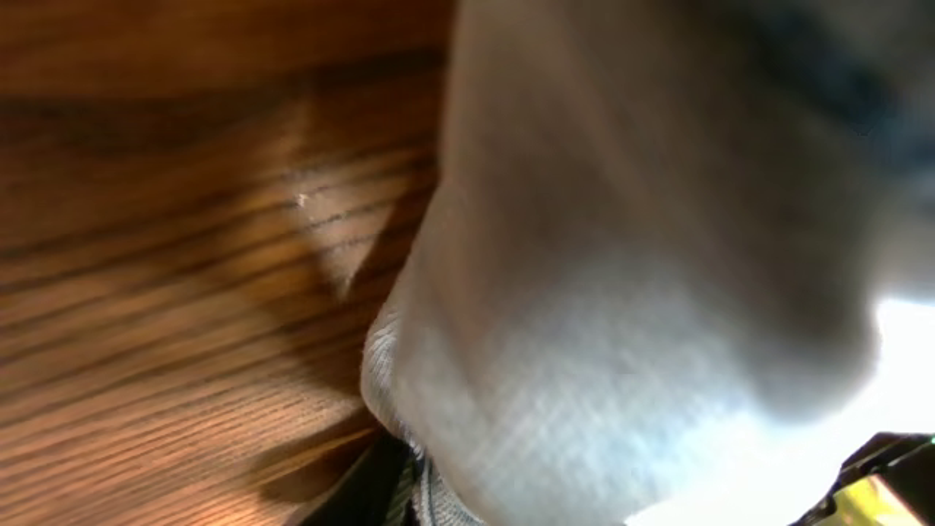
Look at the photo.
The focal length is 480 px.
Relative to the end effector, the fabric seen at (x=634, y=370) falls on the right.
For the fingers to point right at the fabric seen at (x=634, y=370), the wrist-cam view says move up.
